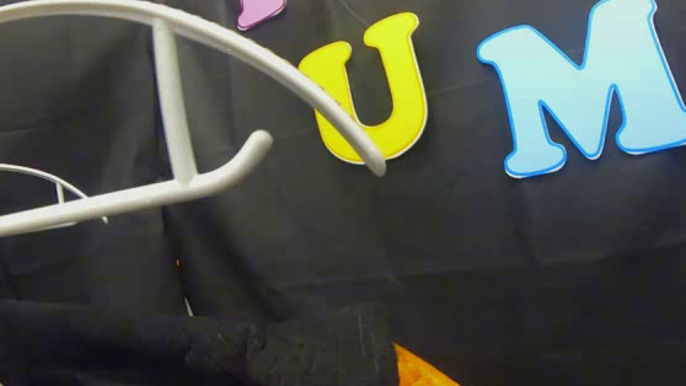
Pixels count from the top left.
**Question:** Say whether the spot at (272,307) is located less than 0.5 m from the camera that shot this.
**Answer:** no

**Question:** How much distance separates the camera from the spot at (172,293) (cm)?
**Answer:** Maybe 114 cm.

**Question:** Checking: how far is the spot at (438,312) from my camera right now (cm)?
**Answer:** It's 68 cm away.

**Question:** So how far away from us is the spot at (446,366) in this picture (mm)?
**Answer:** Close to 663 mm.

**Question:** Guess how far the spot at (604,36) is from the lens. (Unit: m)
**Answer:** 0.49 m or so.

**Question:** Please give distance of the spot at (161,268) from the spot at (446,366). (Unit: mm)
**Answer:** About 903 mm, straight-line.

